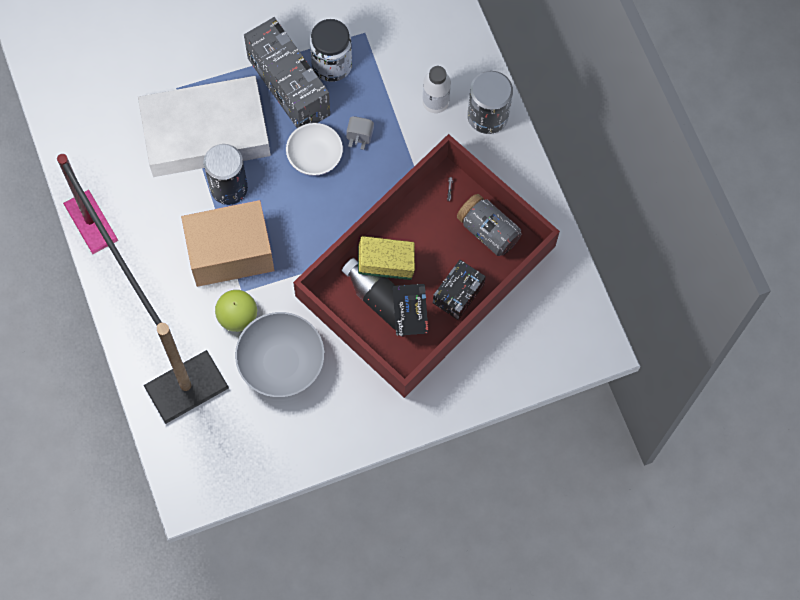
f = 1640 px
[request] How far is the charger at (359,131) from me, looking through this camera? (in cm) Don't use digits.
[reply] Two hundred eighty-eight centimetres.
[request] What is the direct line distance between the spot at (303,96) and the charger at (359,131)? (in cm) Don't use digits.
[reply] Twelve centimetres.
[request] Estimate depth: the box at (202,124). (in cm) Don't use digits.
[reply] Two hundred eighty-seven centimetres.
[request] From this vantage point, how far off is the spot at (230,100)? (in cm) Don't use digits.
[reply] Two hundred eighty-eight centimetres.
